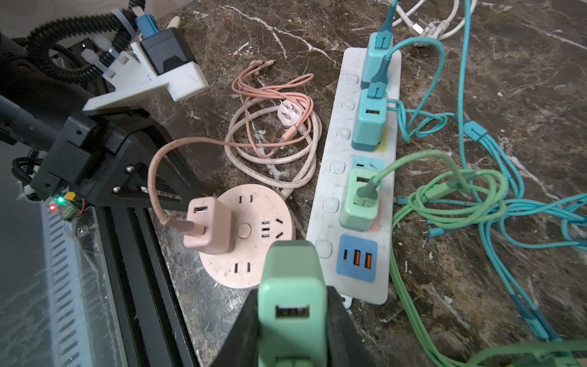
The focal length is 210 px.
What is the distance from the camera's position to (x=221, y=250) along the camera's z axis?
0.19 meters

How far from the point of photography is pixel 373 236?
0.633 feet

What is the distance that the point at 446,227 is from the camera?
153 millimetres

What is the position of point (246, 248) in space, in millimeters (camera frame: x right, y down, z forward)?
(-47, 63, 205)

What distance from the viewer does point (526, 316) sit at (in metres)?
0.18

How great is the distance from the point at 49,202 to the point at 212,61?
0.996 feet

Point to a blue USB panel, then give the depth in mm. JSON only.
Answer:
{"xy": [357, 257], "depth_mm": 190}

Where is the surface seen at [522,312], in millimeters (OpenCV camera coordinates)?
(199, 107, 178)

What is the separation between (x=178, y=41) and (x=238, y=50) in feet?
0.81

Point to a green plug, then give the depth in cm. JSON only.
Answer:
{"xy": [290, 264], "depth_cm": 8.7}

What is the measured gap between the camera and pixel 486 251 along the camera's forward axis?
0.645 feet

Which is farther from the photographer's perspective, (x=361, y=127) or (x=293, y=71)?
(x=293, y=71)

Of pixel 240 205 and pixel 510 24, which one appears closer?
pixel 240 205

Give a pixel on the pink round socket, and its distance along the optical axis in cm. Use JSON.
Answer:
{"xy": [254, 270], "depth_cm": 19.6}

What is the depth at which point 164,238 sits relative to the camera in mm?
251

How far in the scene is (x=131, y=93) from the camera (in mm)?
163

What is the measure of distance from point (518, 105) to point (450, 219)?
236 millimetres

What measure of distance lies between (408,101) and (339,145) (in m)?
0.14

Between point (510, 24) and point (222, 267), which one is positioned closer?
point (222, 267)

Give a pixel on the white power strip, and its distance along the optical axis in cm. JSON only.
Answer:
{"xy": [317, 228], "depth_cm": 20.2}

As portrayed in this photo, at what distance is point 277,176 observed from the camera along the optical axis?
0.871ft
